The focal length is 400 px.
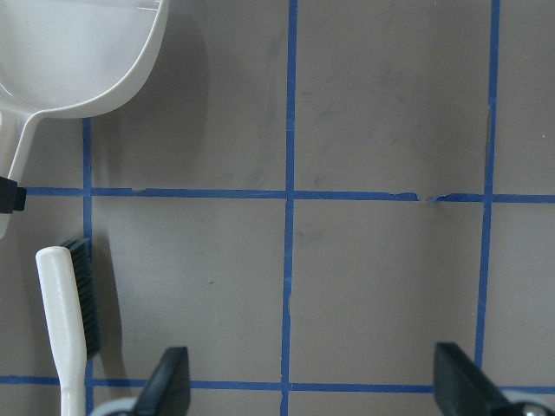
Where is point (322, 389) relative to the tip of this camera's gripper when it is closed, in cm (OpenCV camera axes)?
(3.8, 16.9, 33.8)

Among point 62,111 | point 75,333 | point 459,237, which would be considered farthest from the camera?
point 459,237

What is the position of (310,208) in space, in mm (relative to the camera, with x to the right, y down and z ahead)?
(34, 4, 483)

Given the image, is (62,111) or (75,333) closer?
(62,111)

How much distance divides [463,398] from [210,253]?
394 millimetres

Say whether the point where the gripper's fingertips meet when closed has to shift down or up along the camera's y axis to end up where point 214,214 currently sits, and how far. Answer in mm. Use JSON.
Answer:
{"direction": "up", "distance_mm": 49}

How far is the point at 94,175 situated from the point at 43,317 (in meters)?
0.189

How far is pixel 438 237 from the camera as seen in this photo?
0.484 metres

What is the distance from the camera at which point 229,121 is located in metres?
0.477

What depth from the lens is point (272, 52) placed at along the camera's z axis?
471mm

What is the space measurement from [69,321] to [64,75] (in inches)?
11.24

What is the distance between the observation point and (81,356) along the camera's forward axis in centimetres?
44.5

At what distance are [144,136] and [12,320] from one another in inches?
11.17

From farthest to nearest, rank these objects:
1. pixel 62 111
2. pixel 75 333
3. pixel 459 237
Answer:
pixel 459 237, pixel 75 333, pixel 62 111

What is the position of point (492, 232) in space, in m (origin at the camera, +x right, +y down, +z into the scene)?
(0.253, 0.033, 0.483)

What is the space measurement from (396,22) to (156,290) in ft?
1.414

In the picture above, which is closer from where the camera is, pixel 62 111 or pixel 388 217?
pixel 62 111

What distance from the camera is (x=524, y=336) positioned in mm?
491

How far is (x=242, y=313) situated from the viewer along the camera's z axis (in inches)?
19.39

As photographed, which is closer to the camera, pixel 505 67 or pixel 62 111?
pixel 62 111

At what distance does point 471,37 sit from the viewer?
1.535 feet

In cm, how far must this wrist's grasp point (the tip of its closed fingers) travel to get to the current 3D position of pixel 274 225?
32.8

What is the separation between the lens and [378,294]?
489 millimetres

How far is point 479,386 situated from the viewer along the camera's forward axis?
0.373 ft

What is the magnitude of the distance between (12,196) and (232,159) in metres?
0.226

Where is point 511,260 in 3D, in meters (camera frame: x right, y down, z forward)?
(0.277, 0.067, 0.485)

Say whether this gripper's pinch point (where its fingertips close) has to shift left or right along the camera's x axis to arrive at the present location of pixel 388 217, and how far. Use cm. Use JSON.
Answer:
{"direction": "right", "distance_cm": 11.7}
